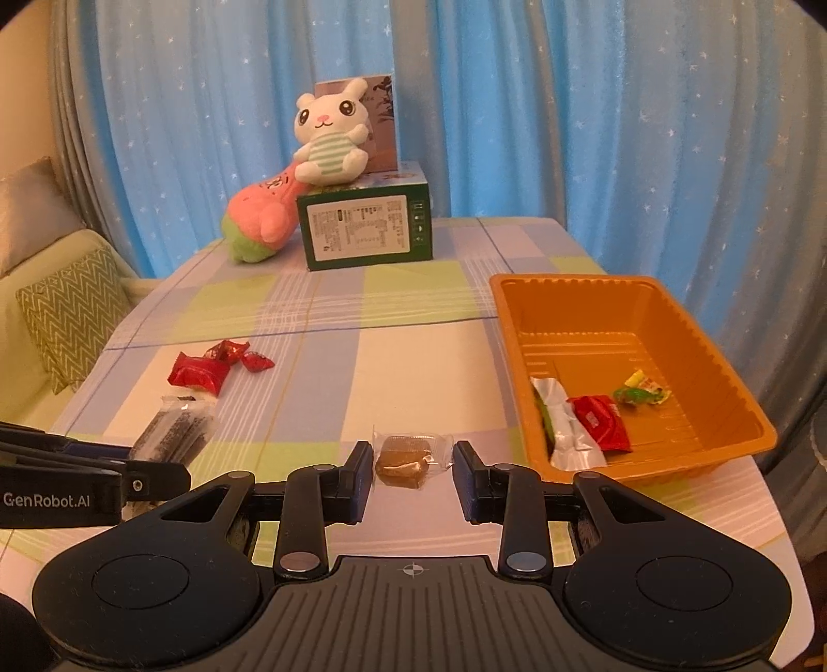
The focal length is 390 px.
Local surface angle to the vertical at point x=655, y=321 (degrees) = 13
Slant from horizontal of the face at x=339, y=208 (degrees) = 86
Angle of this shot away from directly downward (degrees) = 55
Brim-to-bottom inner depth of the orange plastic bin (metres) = 0.07
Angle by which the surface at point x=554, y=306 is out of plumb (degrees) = 18
